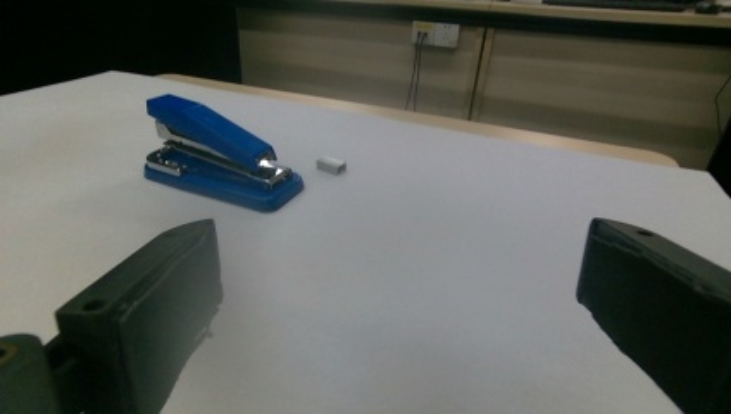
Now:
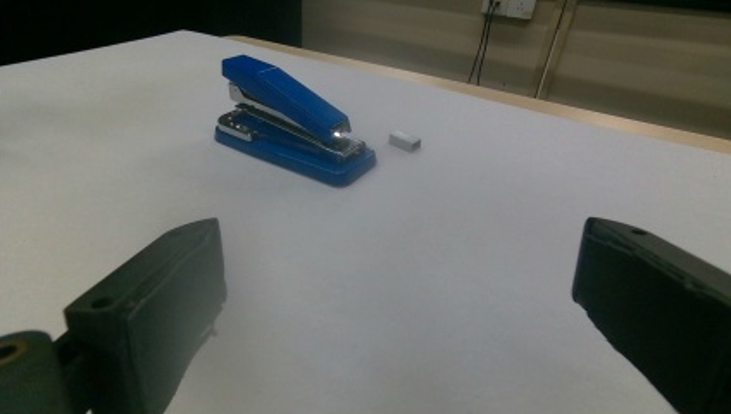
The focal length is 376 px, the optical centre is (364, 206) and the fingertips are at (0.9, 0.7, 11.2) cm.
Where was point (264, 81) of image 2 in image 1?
[190, 118]
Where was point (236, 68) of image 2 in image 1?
[163, 107]
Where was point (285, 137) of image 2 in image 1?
[214, 169]
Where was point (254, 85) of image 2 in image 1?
[180, 122]
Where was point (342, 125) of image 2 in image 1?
[267, 154]
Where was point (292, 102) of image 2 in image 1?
[217, 136]
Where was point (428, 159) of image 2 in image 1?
[355, 180]
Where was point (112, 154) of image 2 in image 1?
[34, 198]
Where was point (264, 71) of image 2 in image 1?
[189, 109]
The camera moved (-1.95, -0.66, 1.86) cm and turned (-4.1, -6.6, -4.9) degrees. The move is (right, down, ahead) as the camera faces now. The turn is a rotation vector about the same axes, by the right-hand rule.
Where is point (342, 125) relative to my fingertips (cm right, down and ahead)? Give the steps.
Match in image 1: (267, 154)
Lens distortion: small
Corrected for the turn = (267, 154) rotated by (4.1, 6.6, 4.9) degrees = (317, 121)
Parallax in x = 317 - 342 = -25 px
Pixels from centre = 317 - 364 = -47 px
Depth = (focal length * move right - pixels from centre * move ahead) / parallax = (376 * (-1.95) - (-47) * 1.86) / (-25) = (-733.2 - (-87.42)) / (-25) = -645.78 / (-25) = 25.8 cm
Right of the camera = (x - centre x) * depth / focal length = (342 - 364) * 25.8 / 376 = -1.5 cm
Down from the camera = (y - centre y) * depth / focal length = (125 - 206) * 25.8 / 376 = -5.6 cm
Offset = (right, down, depth) - fingertips = (-1.5, -5.6, 25.8) - (0.9, 0.7, 11.2) = (-2.4, -6.3, 14.6) cm
Would the fingertips close on that exact spot? no
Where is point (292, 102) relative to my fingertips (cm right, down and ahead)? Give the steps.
Match in image 1: (217, 136)
Lens distortion: small
Corrected for the turn = (217, 136) rotated by (4.1, 6.6, 4.9) degrees = (270, 101)
Parallax in x = 270 - 292 = -22 px
Pixels from centre = 270 - 364 = -94 px
Depth = (focal length * move right - pixels from centre * move ahead) / parallax = (376 * (-1.95) - (-94) * 1.86) / (-22) = (-733.2 - (-174.84)) / (-22) = -558.36 / (-22) = 25.4 cm
Right of the camera = (x - centre x) * depth / focal length = (292 - 364) * 25.4 / 376 = -4.9 cm
Down from the camera = (y - centre y) * depth / focal length = (102 - 206) * 25.4 / 376 = -7.0 cm
Offset = (right, down, depth) - fingertips = (-4.9, -7.0, 25.4) - (0.9, 0.7, 11.2) = (-5.8, -7.7, 14.2) cm
Would the fingertips close on that exact spot? no
